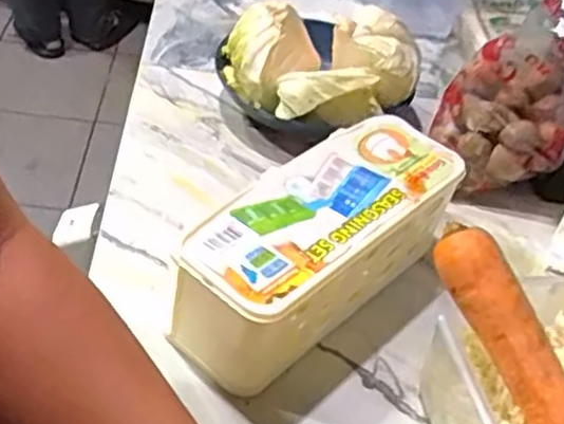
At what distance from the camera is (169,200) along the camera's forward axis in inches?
25.00

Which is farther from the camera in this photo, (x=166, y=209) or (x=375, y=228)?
(x=166, y=209)

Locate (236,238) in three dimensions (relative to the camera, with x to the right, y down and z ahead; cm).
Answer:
(-3.2, 1.8, 49.5)

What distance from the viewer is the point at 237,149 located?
0.707 metres

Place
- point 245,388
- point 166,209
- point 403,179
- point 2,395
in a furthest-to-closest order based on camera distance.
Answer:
1. point 166,209
2. point 403,179
3. point 245,388
4. point 2,395

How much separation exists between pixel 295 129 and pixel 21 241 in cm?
38.5

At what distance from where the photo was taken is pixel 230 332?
1.652 feet

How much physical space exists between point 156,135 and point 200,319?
0.257 m

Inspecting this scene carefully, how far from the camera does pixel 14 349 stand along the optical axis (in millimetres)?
320

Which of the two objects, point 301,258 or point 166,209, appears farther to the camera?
point 166,209

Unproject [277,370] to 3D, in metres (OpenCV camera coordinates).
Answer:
(-0.004, 0.117, 0.535)

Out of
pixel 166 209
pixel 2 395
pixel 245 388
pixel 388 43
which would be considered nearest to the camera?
pixel 2 395

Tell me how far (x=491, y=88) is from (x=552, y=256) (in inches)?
6.08

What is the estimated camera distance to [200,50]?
83.4cm

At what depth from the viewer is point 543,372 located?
45.6 cm

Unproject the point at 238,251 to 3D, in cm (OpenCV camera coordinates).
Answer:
(-3.0, 2.6, 48.5)

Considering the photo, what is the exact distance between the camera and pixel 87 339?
33.8 centimetres

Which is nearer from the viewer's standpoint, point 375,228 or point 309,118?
point 375,228

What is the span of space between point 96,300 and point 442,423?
9.82 inches

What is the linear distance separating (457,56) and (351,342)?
0.486m

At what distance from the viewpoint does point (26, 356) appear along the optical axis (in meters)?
0.321

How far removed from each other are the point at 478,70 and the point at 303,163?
8.26 inches

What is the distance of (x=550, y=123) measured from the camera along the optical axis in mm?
673
